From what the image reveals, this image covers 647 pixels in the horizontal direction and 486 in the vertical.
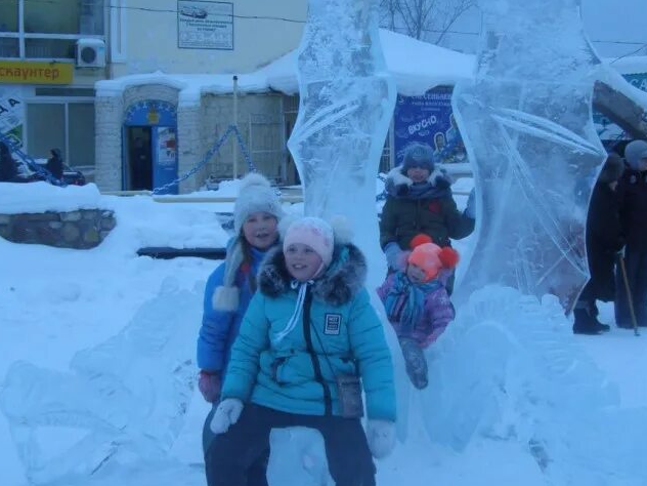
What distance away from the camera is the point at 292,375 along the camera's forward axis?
11.3 ft

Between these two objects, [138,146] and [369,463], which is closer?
[369,463]

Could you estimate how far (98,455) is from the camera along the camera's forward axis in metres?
4.57

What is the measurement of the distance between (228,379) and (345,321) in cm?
49

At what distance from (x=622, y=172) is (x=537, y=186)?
200 centimetres

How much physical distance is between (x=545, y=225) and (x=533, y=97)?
0.88 metres

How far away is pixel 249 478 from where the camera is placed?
12.3 ft

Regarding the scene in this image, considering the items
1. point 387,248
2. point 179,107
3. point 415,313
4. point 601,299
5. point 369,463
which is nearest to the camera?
point 369,463

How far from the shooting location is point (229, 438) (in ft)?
11.4

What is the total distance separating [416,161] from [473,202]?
0.90 metres

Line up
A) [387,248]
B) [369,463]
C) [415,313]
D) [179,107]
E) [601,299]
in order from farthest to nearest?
1. [179,107]
2. [601,299]
3. [387,248]
4. [415,313]
5. [369,463]

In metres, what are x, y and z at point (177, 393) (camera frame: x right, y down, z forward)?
(-0.72, 0.74, 4.68)

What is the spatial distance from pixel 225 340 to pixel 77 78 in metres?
20.5

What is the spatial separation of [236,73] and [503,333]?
20738 millimetres

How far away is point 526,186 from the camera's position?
6.46 meters

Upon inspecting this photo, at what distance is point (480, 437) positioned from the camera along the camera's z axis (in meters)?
5.00

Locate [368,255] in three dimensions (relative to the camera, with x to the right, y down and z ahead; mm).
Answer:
(243, 70, 5147)

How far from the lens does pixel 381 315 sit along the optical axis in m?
4.61

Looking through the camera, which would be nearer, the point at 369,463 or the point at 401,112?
the point at 369,463

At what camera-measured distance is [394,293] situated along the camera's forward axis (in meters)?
4.83

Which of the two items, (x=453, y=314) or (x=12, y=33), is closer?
(x=453, y=314)

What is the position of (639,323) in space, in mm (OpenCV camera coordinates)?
(2775, 706, 8305)

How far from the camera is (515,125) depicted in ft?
21.2
